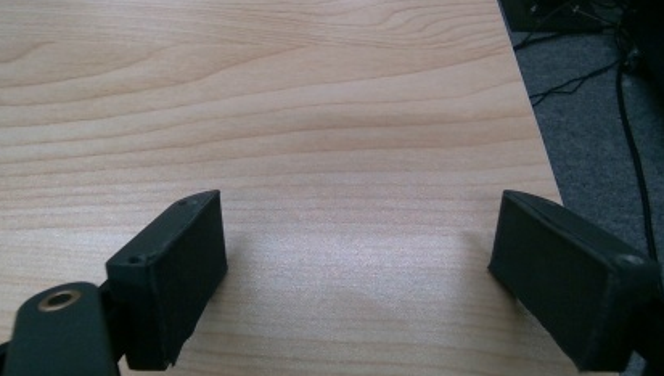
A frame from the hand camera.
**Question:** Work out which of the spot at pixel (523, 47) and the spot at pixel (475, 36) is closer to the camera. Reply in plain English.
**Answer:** It's the spot at pixel (475, 36).

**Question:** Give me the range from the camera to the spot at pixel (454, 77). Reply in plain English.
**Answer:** 0.141m, roughly.

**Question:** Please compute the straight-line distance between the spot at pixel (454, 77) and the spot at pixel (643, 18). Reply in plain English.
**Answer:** Around 1.395m.

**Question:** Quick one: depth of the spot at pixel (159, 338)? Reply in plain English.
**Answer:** 0.063m from the camera.

